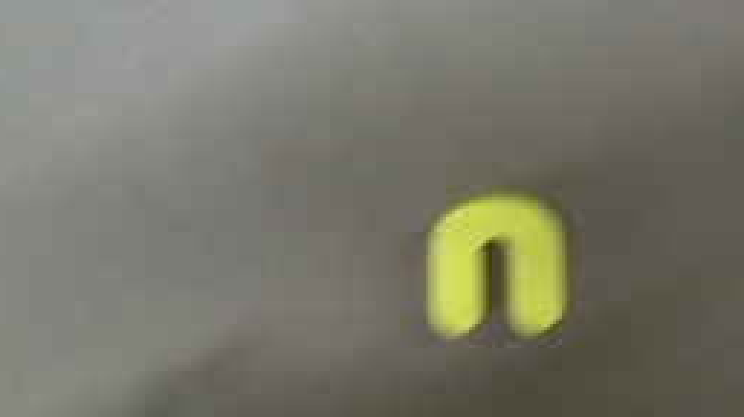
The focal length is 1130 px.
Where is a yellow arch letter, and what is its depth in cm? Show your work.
Pixel: (496, 218)
Endpoints: (429, 266), (565, 266)
Size in pixels = 565 - 429 = 136 px
Actual size ~ 2.5 cm
Depth = focal length * actual size / size in pixels = 1130 * 2.5 / 136 = 20.8 cm
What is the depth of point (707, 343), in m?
0.210
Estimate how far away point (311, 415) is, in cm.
21.0
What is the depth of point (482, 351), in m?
0.210
